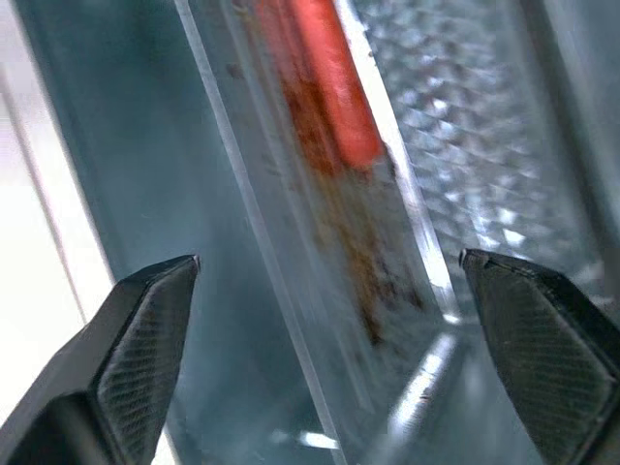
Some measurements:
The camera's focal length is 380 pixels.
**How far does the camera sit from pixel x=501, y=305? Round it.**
I'd estimate 0.08 meters.

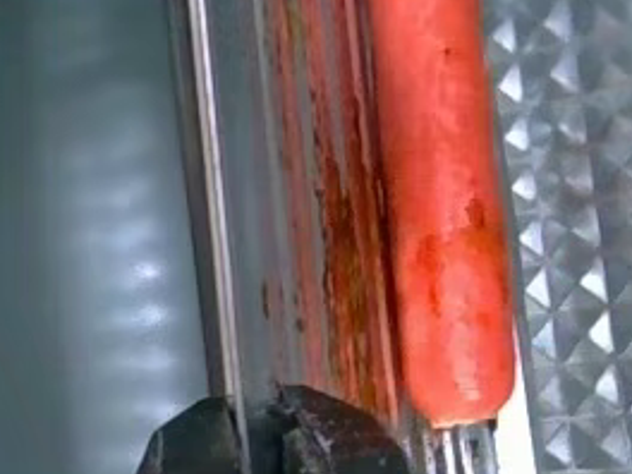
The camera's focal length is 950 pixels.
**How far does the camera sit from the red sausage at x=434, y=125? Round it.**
I'd estimate 0.14 meters.

